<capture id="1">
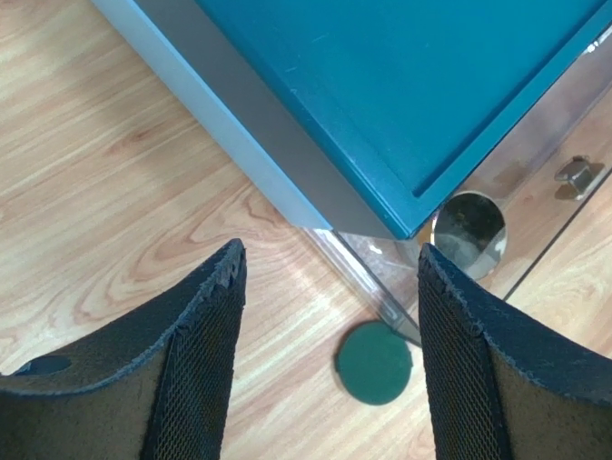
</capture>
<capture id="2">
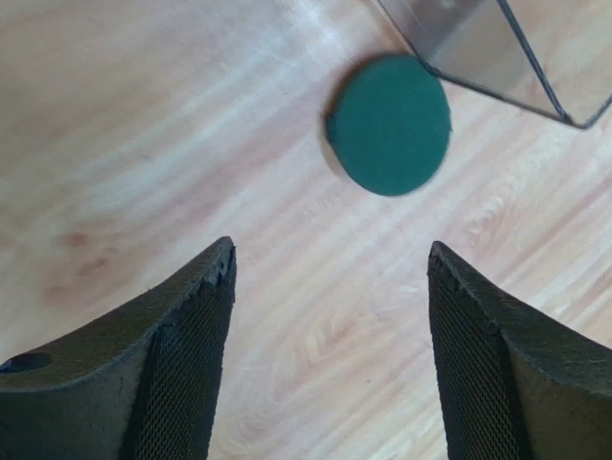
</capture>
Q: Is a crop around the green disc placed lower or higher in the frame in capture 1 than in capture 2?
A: lower
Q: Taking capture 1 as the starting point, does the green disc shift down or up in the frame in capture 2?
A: up
